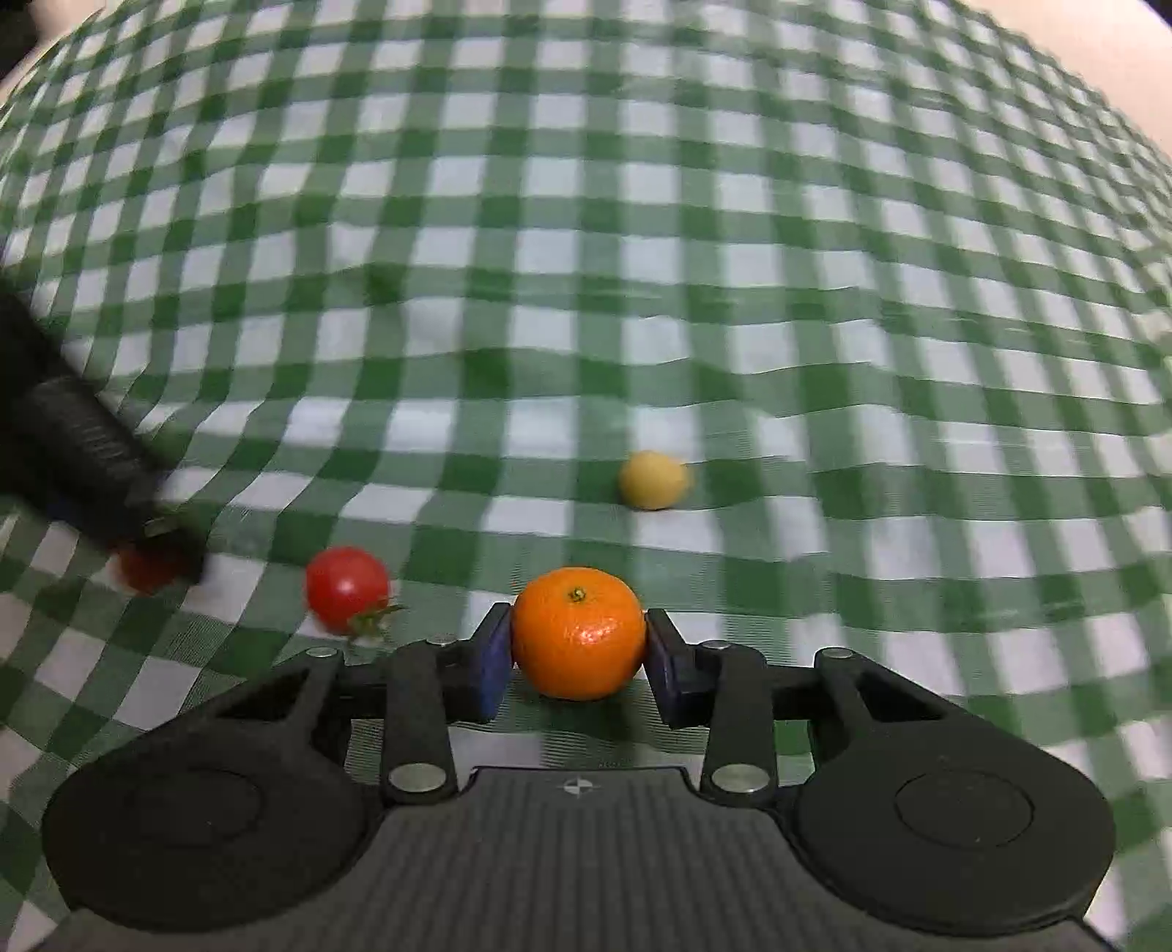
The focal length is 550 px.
Would you say the small yellow fruit @ (653, 480) is wider than 20 millimetres? Format: JSON

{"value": true}

Pick the farther one: the small yellow fruit @ (653, 480) or the orange @ (579, 629). Format: JSON

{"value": "small yellow fruit"}

